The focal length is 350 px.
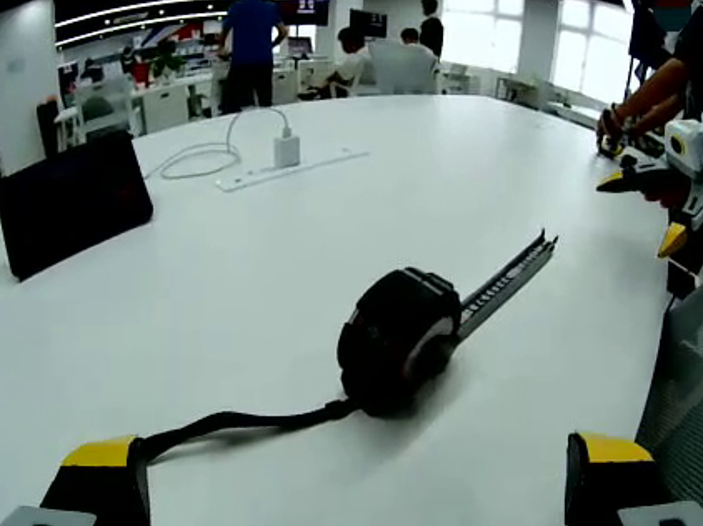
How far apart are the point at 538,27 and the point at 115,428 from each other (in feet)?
20.333

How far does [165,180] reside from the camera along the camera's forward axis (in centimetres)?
55.7

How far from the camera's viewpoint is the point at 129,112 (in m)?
2.341

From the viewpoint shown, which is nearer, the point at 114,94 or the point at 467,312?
the point at 467,312

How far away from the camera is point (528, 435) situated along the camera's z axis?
203 millimetres

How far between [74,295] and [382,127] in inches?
30.95

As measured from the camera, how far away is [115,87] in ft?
7.189

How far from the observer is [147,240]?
15.58 inches

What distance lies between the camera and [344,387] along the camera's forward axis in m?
0.232

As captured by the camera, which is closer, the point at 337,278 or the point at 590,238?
the point at 337,278

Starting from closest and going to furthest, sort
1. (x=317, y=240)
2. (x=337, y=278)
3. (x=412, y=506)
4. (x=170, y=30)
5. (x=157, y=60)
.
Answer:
(x=412, y=506) → (x=337, y=278) → (x=317, y=240) → (x=157, y=60) → (x=170, y=30)

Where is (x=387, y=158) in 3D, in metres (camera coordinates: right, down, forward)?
(0.066, -0.197, 0.650)

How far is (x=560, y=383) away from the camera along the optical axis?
237 millimetres

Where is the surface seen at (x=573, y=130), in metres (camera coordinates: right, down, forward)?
(0.952, -0.584, 1.239)

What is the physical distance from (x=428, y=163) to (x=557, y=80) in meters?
5.369

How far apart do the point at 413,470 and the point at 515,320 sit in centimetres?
17.5

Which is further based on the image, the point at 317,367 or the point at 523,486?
the point at 317,367

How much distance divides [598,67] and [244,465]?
230.66 inches

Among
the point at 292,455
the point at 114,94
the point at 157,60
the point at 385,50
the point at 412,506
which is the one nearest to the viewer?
the point at 412,506

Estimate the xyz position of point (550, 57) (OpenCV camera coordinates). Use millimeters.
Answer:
(2974, -3184, 4116)

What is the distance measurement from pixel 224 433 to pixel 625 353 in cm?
35.2

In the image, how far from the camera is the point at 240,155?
0.657 m

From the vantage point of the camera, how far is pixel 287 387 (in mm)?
241
